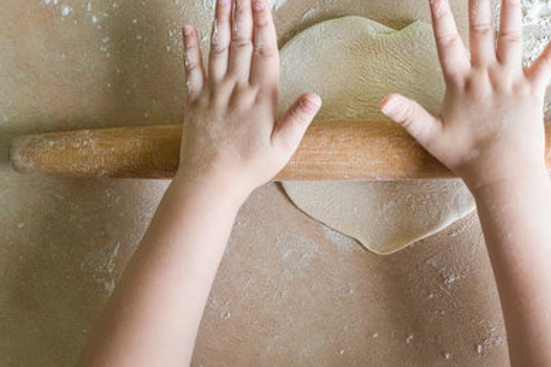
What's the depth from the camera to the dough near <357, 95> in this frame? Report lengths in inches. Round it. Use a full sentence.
The camera sees the dough near <357, 95> at a depth of 21 inches.

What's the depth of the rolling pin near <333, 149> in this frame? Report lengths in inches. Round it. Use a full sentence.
The camera sees the rolling pin near <333, 149> at a depth of 19 inches.

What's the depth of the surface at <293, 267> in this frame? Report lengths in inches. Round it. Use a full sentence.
The camera sees the surface at <293, 267> at a depth of 21 inches.

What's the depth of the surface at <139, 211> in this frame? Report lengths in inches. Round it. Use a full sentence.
The camera sees the surface at <139, 211> at a depth of 21 inches.

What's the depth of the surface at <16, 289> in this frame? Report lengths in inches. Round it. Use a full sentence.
The camera sees the surface at <16, 289> at a depth of 21 inches.

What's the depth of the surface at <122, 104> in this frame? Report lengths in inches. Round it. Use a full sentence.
The camera sees the surface at <122, 104> at a depth of 22 inches.

